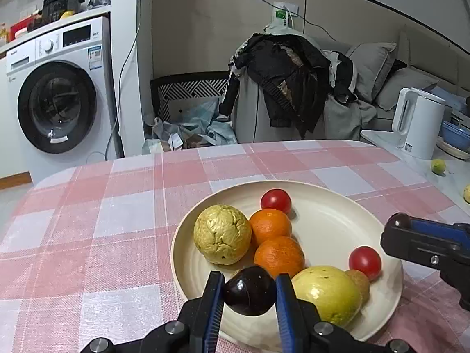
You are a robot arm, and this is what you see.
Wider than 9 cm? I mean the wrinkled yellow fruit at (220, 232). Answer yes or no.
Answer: No.
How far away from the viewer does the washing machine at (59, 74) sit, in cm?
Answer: 75.7
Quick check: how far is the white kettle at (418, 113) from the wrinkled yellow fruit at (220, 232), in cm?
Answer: 76.5
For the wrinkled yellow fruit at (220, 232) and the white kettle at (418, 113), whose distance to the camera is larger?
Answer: white kettle
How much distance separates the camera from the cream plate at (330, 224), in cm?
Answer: 25.6
